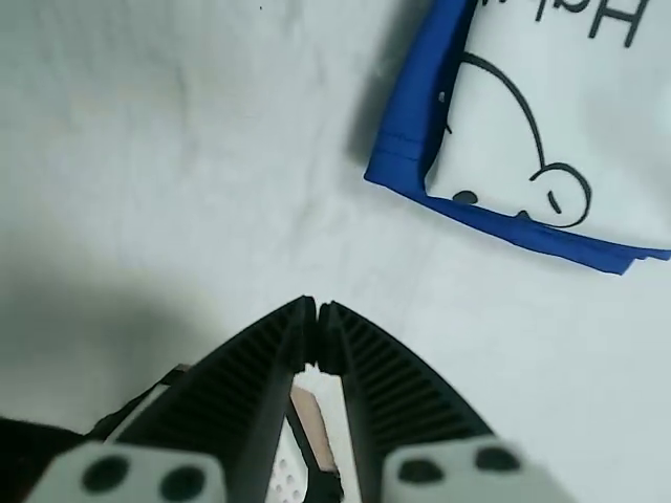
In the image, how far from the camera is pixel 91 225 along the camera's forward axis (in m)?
0.21

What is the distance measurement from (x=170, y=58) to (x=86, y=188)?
6.8 centimetres

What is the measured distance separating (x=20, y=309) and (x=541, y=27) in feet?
0.83

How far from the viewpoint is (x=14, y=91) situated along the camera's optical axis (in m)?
0.19

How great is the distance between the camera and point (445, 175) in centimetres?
18.0

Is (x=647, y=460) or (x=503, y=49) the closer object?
(x=503, y=49)

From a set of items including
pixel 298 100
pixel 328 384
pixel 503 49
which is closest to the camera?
pixel 503 49

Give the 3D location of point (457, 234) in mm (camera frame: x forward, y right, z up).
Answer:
(223, 52, 8)

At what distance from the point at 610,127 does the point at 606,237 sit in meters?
0.04

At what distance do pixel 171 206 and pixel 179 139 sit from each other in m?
0.03

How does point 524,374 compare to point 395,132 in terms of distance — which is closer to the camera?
point 395,132

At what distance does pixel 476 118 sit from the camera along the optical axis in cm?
17.3

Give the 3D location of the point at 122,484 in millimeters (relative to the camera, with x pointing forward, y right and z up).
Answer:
(68, -32, -34)

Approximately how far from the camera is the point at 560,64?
0.17 m

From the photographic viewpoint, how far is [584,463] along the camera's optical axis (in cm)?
27.3

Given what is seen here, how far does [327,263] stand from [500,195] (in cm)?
8.5

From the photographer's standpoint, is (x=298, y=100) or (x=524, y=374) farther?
(x=524, y=374)

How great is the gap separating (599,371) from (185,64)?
0.823 feet

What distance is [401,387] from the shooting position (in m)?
0.10

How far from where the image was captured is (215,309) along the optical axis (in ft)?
0.76

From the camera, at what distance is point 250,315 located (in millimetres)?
232

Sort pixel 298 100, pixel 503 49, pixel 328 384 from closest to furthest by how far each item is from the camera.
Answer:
pixel 503 49
pixel 298 100
pixel 328 384

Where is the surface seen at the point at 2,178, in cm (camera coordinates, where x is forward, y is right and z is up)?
(20.5, -14.9, 3.2)
